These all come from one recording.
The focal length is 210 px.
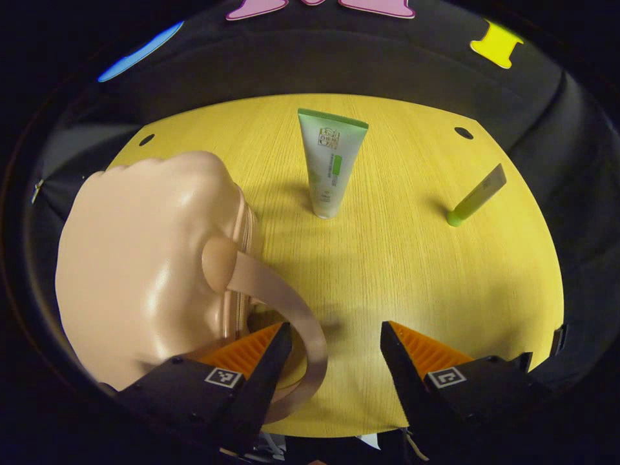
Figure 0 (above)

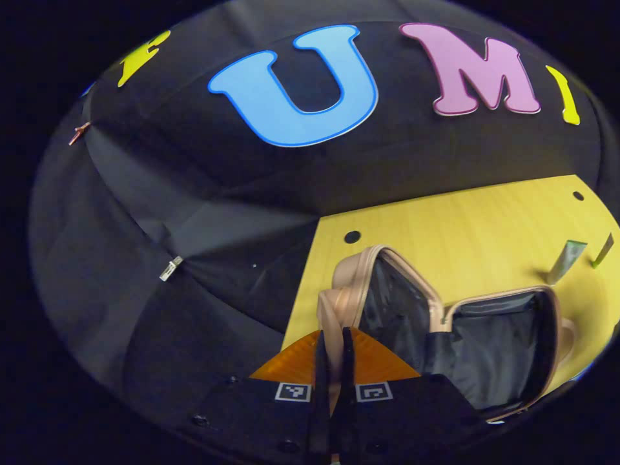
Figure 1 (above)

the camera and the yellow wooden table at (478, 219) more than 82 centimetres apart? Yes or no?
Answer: no
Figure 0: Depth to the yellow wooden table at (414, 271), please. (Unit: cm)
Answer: 22.0 centimetres
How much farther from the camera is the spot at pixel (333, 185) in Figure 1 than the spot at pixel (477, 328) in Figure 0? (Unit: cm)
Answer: 41.5 centimetres
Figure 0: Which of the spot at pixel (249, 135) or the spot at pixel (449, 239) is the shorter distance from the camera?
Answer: the spot at pixel (449, 239)
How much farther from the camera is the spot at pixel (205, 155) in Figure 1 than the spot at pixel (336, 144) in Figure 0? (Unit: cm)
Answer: 35.0 centimetres
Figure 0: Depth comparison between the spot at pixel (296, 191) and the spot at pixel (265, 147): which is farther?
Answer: the spot at pixel (265, 147)
